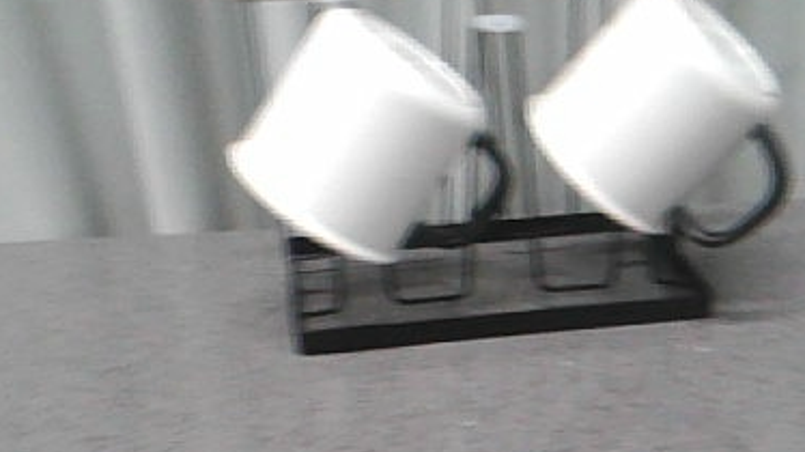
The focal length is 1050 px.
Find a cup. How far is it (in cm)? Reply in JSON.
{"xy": [366, 119], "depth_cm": 46.4}
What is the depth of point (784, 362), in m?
0.53
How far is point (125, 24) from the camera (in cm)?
63.9
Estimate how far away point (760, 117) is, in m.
0.49
